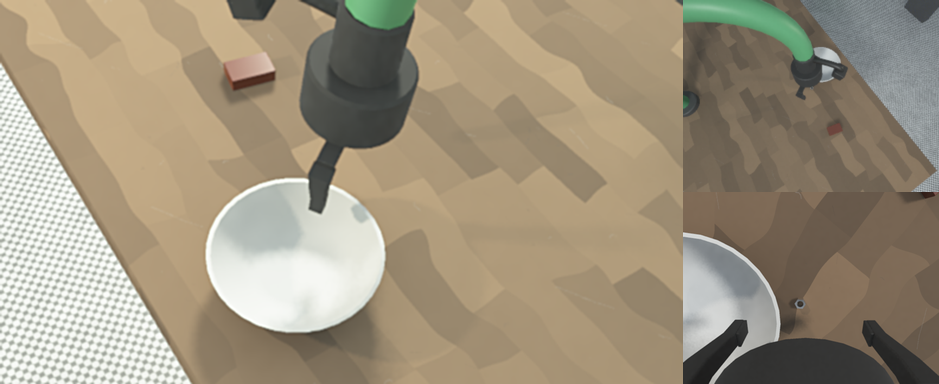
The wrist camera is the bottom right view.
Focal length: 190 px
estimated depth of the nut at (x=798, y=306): 19.0cm
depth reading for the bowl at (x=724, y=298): 18.6cm
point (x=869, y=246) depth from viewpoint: 17.6cm
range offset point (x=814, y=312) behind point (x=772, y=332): 2.8cm
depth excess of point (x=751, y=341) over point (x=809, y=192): 2.7cm
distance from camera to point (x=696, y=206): 16.5cm
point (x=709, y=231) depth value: 17.2cm
